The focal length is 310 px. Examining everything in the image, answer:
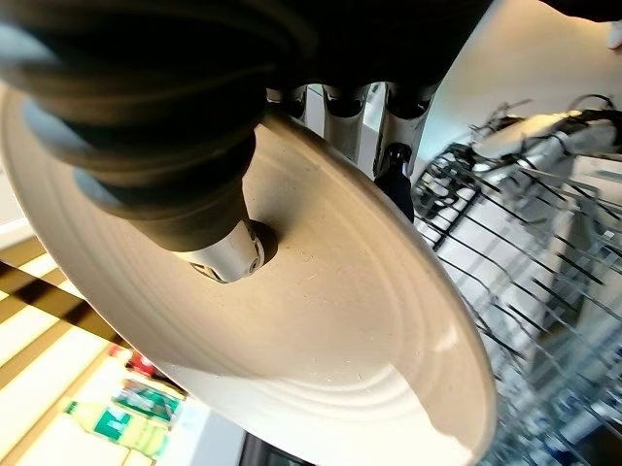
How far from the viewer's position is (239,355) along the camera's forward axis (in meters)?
0.203

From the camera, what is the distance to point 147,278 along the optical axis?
0.611ft

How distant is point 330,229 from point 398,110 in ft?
0.161

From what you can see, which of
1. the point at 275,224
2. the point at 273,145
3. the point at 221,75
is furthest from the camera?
the point at 275,224

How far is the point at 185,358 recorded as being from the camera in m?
0.220

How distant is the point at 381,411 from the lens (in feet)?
0.514

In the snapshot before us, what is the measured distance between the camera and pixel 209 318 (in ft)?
0.638

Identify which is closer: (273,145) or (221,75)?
(221,75)

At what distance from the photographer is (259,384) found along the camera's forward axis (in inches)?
8.19

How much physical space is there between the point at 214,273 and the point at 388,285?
57 millimetres

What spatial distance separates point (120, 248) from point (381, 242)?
150 millimetres

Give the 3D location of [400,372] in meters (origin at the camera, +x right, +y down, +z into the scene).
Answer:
(0.045, 0.054, 0.134)

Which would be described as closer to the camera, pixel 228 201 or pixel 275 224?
pixel 228 201

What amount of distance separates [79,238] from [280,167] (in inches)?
5.27

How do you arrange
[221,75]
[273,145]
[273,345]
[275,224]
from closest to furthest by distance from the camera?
[221,75] → [273,145] → [275,224] → [273,345]

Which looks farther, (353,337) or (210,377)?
(210,377)

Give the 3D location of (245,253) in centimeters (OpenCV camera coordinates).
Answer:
(-1.6, 0.2, 9.6)

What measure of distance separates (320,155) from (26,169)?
0.476ft

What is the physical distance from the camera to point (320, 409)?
19.0cm

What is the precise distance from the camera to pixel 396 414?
5.81 inches

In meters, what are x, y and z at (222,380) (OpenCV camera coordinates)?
(-0.052, 0.094, 0.219)

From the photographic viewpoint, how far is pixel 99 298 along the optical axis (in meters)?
0.194

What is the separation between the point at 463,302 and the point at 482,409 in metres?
0.046
